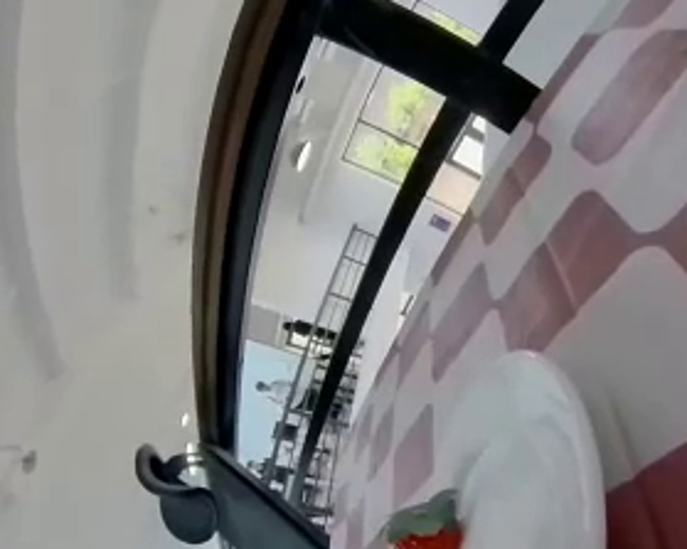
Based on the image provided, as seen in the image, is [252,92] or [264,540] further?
[264,540]

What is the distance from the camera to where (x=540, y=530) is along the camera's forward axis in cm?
8.2

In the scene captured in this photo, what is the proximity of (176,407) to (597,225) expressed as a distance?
5.174 metres

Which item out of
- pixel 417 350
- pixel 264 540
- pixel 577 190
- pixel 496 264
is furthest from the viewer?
pixel 264 540

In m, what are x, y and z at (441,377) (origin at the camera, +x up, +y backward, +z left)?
(-0.071, -0.253, -0.066)

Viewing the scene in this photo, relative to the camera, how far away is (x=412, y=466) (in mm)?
248

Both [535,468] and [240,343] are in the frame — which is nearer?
[535,468]

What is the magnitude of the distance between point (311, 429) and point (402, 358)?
44.5 cm

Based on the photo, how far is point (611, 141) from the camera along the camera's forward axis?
0.151 metres

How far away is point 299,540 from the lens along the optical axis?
56.3cm

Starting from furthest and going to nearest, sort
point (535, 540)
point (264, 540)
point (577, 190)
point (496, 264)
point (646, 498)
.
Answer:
point (264, 540) → point (496, 264) → point (577, 190) → point (535, 540) → point (646, 498)

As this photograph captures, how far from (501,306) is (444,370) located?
0.075 metres

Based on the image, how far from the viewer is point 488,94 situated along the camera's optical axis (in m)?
0.368

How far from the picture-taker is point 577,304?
0.129m

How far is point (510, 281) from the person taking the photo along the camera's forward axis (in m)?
0.199

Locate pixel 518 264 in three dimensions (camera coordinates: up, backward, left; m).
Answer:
(0.009, -0.198, -0.095)

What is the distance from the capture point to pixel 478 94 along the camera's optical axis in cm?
37.2

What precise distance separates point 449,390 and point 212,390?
0.565m

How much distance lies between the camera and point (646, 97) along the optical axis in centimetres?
13.6

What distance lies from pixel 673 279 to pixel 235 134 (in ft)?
1.462

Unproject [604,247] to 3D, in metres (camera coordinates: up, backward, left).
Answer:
(0.017, -0.125, -0.098)

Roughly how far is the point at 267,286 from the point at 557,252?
6307 mm

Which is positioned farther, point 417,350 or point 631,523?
point 417,350
